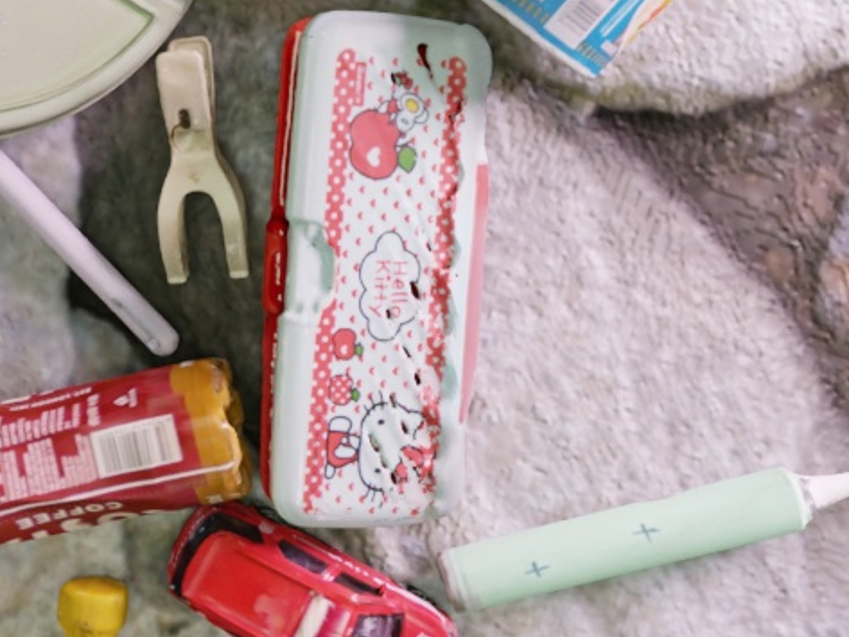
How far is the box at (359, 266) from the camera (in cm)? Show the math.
Edges: (392, 13), (356, 526)
Actual span ≈ 20.1 cm
Span in the image = sqrt((392 - 356)^2 + (526 - 13)^2) = 514 px
Focal length ≈ 1650 px
Depth = focal length * actual span / span in the image = 1650 * 20.1 / 514 = 64.5 cm
